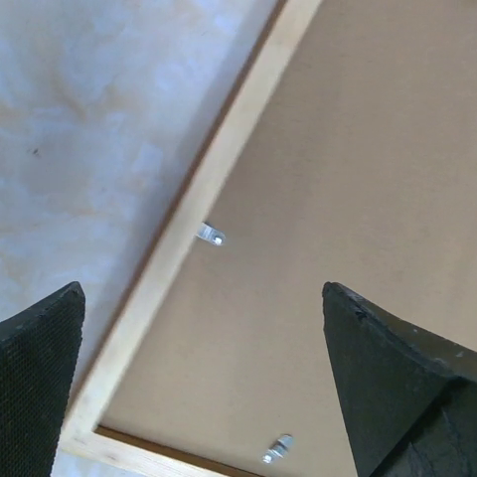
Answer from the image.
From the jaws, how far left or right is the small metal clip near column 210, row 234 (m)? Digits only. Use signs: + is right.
+0.003
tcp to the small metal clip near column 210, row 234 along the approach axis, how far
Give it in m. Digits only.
0.072
